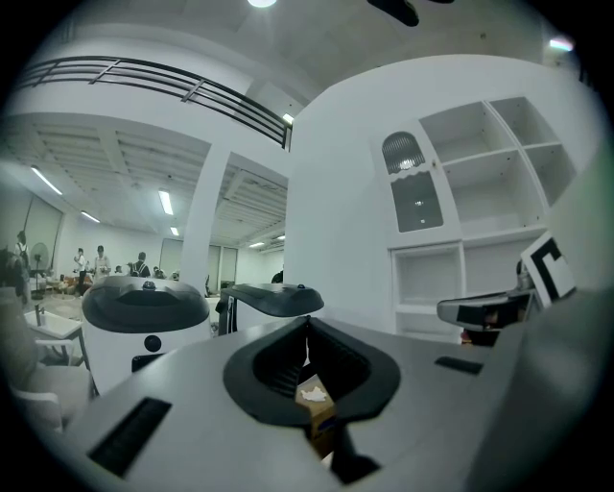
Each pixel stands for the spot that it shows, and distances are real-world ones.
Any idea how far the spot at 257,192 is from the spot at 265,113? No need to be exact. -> about 141 cm
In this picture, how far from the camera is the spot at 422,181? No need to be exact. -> about 49 cm
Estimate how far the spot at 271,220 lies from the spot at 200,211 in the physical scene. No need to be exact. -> about 286 cm
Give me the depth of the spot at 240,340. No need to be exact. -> about 7 cm
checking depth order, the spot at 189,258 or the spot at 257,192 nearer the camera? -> the spot at 189,258
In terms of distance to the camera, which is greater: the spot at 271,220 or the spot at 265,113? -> the spot at 271,220
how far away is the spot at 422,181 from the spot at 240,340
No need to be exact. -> about 75 cm
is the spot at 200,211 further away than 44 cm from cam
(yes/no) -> yes
